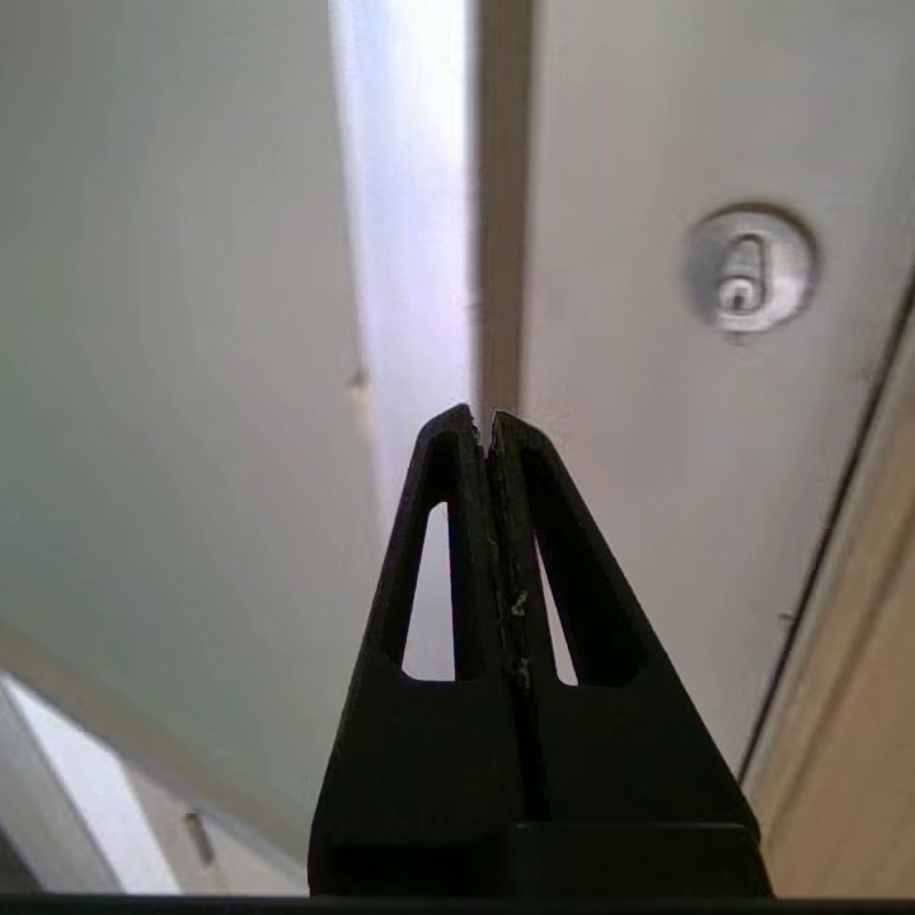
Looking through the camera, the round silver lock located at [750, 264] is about 31.6 centimeters away.
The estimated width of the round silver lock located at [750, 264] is 4.6 centimeters.
